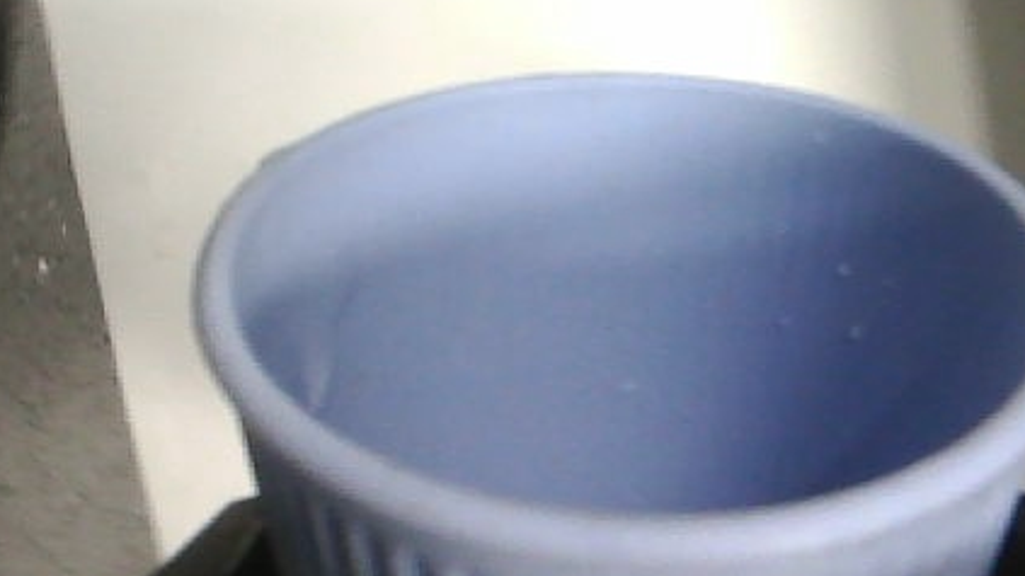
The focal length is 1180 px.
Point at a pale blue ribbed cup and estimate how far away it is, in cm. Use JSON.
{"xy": [648, 390], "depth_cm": 15.9}
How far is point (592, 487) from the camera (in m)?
0.16
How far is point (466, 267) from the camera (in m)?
0.15
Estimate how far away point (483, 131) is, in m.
0.15
